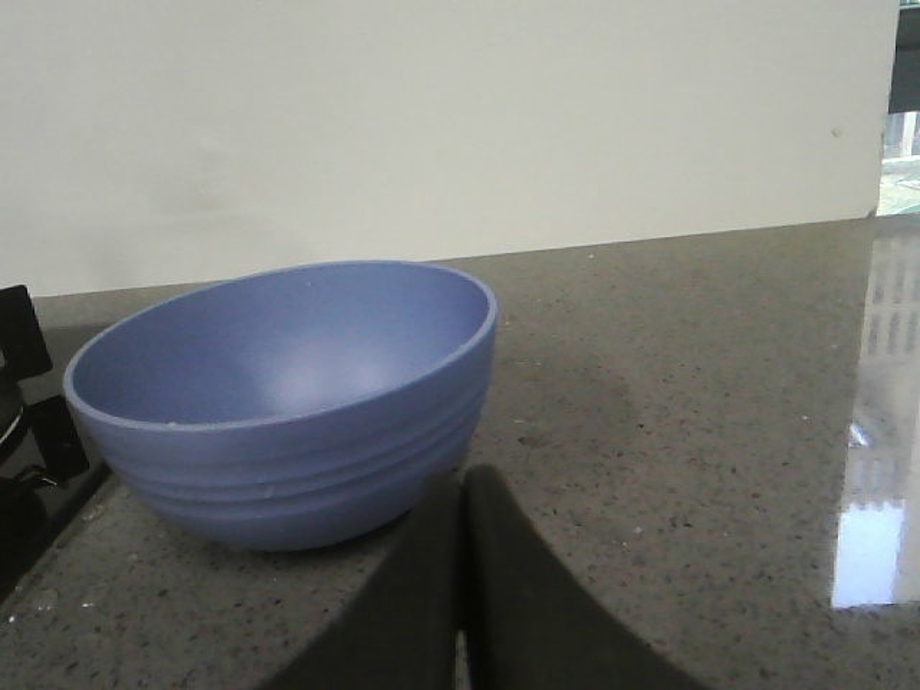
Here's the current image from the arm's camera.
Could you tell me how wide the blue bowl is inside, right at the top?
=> 14.2 cm
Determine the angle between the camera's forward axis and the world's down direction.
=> 66°
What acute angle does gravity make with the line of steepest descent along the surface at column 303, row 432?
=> 15°
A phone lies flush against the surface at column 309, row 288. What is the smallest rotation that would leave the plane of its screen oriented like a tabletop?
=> 74°
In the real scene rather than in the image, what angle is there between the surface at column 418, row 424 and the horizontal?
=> 79°
